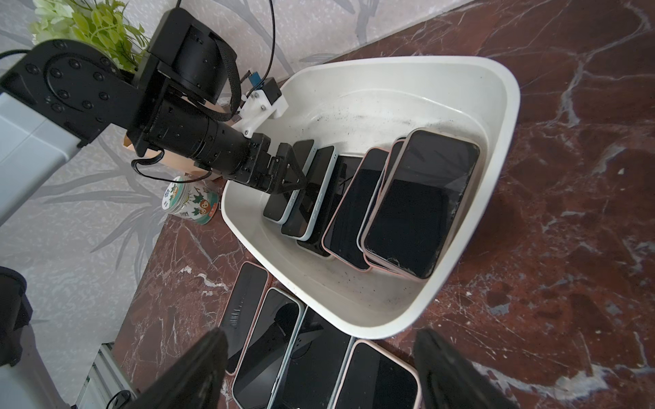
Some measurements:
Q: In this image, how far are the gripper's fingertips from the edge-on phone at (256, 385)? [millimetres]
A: About 291 mm.
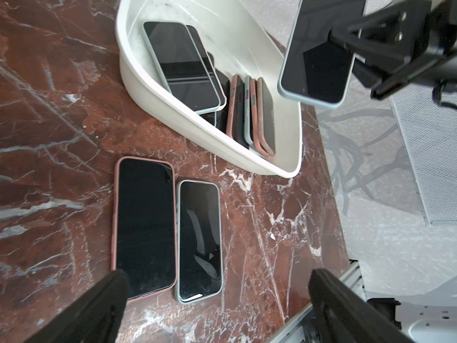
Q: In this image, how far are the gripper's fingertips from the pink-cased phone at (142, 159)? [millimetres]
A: About 189 mm.
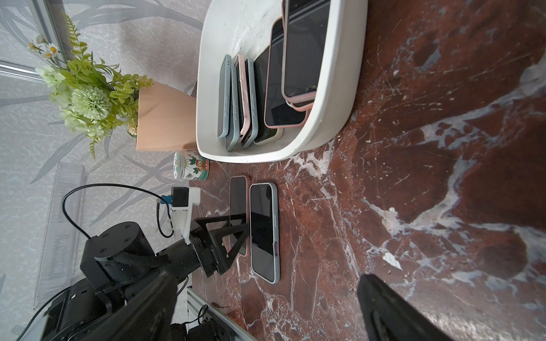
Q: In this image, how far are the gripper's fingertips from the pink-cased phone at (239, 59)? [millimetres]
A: About 367 mm.
